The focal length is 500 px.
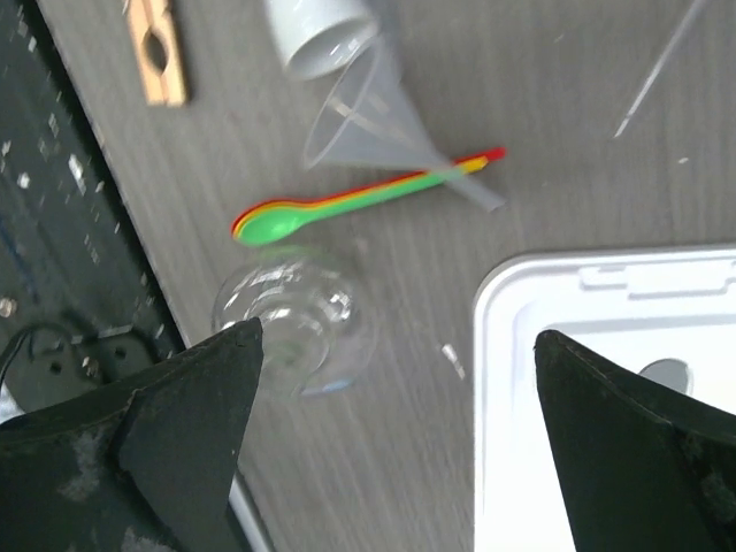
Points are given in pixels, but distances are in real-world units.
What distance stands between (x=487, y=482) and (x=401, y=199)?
18.7 centimetres

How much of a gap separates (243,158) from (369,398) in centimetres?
15.8

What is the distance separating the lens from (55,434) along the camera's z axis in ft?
0.225

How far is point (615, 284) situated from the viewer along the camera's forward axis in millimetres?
262

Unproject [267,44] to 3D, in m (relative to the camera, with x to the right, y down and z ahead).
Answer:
(-0.047, -0.110, 0.240)

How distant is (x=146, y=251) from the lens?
28.1 centimetres

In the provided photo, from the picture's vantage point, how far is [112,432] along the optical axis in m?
0.076

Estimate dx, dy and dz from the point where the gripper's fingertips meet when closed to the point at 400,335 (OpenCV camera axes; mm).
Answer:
(11, 17, 141)

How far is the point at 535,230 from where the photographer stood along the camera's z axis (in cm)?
26.4

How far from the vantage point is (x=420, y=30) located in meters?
0.233

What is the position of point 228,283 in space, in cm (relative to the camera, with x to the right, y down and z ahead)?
(-7.7, 0.4, 28.5)

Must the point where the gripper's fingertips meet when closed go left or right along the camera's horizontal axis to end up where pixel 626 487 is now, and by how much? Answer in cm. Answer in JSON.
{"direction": "right", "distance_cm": 3.7}

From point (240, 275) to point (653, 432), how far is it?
0.239 m

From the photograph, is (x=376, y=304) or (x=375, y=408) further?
(x=375, y=408)

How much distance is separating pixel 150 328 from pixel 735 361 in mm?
343

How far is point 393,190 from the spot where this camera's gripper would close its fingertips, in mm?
121

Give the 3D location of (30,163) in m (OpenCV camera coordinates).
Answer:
(-0.172, -0.057, 0.266)

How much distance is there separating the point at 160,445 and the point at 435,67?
20.9cm

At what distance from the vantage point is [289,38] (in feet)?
0.667

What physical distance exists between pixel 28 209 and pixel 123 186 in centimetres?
5.3

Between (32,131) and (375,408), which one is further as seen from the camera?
(375,408)

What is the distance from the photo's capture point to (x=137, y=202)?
10.69 inches

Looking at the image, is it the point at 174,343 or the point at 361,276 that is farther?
the point at 174,343

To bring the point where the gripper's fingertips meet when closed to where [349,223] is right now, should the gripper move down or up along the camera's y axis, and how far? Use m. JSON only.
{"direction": "up", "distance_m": 0.045}

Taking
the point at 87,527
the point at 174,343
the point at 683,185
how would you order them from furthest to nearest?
1. the point at 174,343
2. the point at 683,185
3. the point at 87,527

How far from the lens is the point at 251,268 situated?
28.1 centimetres

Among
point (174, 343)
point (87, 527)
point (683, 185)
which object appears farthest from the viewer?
point (174, 343)
